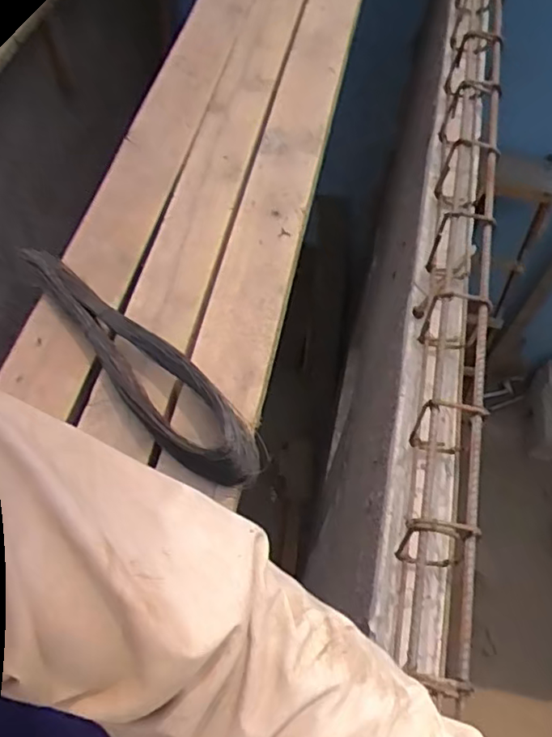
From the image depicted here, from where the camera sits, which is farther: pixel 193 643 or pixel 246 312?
pixel 246 312

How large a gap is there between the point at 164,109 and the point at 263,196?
299mm

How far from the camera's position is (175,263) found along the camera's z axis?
35.99 inches

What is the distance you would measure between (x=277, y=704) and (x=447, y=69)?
139.3 cm

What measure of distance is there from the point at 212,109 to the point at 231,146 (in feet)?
0.28

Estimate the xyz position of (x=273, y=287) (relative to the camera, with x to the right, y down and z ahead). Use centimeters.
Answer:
(-0.4, -12.2, 86.4)

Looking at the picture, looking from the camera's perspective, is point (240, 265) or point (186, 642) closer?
point (186, 642)

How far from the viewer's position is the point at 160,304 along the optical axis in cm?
88.1

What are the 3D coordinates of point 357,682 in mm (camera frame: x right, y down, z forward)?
(42, 162, 298)

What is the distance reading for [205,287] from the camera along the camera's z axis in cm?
87.6

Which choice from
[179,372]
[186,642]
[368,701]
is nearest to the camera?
[186,642]

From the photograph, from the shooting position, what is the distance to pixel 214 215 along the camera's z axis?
0.96 meters

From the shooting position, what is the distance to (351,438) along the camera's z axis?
1.88 metres

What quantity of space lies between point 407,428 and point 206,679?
70.0cm

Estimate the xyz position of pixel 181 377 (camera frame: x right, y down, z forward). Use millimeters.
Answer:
(-124, 12, 758)

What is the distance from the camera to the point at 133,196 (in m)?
1.00

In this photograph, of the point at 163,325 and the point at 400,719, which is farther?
the point at 163,325

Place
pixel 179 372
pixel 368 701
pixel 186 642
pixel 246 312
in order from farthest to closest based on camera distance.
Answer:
pixel 246 312
pixel 179 372
pixel 368 701
pixel 186 642

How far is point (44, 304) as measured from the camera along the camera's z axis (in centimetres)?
81.9

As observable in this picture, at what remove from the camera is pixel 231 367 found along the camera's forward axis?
801 millimetres

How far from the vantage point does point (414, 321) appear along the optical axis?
3.420 feet

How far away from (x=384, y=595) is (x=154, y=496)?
0.59m

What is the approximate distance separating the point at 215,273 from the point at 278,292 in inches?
4.03
